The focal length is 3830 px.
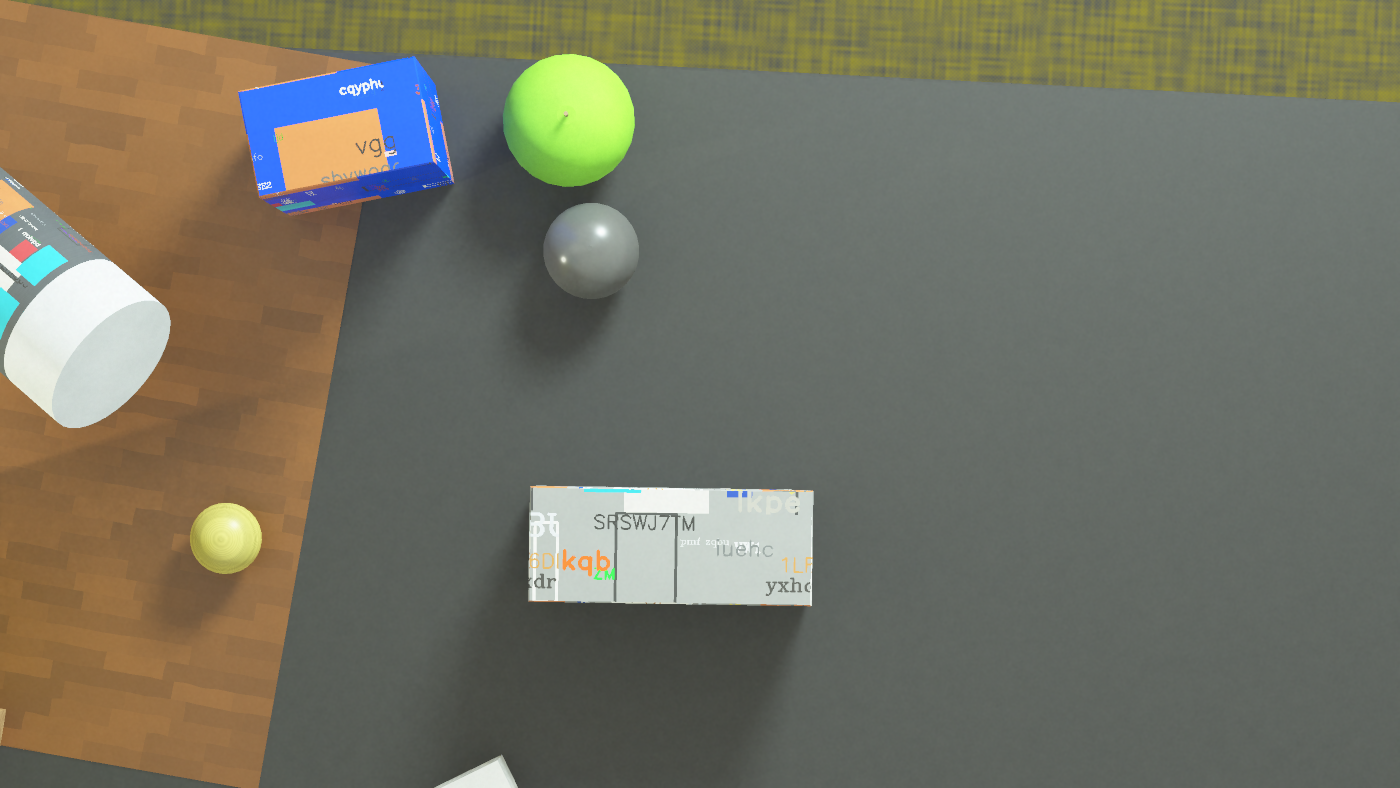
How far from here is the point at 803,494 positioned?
222.6 centimetres

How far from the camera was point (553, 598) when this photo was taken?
222.6 cm

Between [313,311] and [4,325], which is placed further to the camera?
[313,311]

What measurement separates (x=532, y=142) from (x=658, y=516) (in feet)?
0.77

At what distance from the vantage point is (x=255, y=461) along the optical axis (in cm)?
232.5

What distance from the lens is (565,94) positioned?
7.406 feet

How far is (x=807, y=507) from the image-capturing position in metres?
2.23

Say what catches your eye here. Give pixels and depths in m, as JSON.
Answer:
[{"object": "box", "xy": [670, 545], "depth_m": 2.226}]

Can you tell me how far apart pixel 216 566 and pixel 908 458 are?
1.384 feet

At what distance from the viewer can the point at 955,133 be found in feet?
7.63

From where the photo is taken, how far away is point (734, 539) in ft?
7.30

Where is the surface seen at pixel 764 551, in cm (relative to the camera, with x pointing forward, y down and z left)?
(222.6, 9.2, -3.7)

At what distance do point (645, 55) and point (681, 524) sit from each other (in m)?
0.93

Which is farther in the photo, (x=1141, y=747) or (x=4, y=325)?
(x=1141, y=747)

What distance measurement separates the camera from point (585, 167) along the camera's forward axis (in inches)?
89.31

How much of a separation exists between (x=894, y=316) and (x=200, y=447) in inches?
16.88

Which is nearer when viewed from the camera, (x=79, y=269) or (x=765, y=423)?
(x=79, y=269)

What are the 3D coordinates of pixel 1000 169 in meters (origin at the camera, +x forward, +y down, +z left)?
(2.327, -0.136, -0.183)
